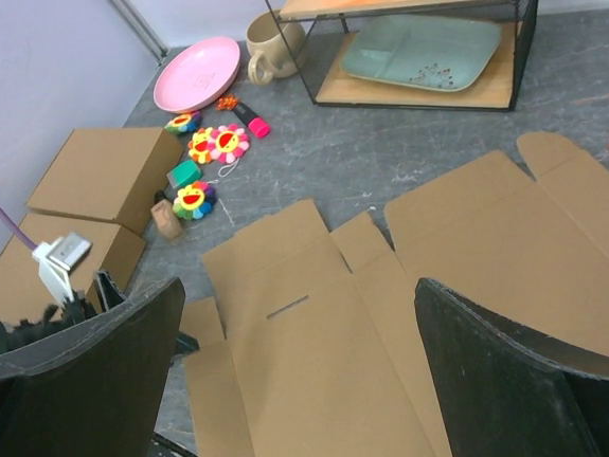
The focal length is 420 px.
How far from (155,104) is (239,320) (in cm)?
55.4

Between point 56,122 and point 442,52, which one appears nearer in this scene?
point 442,52

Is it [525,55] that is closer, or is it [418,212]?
[418,212]

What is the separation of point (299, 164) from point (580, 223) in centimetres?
36.9

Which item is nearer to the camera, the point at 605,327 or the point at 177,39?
the point at 605,327

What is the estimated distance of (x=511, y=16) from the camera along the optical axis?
0.562 meters

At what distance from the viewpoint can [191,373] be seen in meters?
0.525

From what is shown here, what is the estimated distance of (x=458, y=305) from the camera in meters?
0.112

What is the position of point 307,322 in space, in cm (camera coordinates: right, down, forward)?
(0.4, 11.3, 50.0)

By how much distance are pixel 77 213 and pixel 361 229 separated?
0.471m

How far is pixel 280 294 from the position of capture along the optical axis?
533 mm

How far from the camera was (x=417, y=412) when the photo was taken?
0.409 metres

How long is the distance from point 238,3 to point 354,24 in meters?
0.252

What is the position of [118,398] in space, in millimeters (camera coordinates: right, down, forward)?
(-45, 41, 98)

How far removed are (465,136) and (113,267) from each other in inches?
21.02

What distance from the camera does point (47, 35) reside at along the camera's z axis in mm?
788

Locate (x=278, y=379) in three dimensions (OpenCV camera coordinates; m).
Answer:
(-0.031, 0.175, 0.479)

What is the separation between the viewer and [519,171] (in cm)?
48.9

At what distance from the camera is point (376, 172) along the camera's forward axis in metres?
0.567

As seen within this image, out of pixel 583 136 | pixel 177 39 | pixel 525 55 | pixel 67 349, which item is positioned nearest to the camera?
pixel 67 349

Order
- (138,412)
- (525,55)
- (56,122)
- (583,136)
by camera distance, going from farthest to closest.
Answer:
(56,122), (525,55), (583,136), (138,412)

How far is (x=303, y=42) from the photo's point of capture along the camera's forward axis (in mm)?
698

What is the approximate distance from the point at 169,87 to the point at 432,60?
527mm
